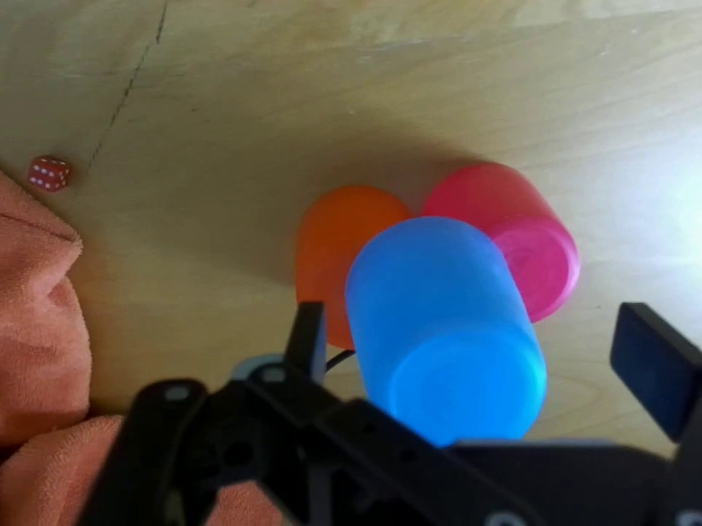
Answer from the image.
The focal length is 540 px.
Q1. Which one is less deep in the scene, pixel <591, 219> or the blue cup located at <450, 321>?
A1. The blue cup located at <450, 321> sits closer.

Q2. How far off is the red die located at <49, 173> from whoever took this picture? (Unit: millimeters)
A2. Looks like 300 millimeters.

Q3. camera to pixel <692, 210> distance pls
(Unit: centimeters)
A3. Its depth is about 31.7 centimeters.

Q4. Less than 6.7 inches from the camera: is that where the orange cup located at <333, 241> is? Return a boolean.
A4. false

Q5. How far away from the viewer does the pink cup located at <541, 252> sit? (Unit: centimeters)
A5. 23.8 centimeters from the camera.

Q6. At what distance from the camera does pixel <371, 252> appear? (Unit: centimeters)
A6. 21.5 centimeters, roughly.

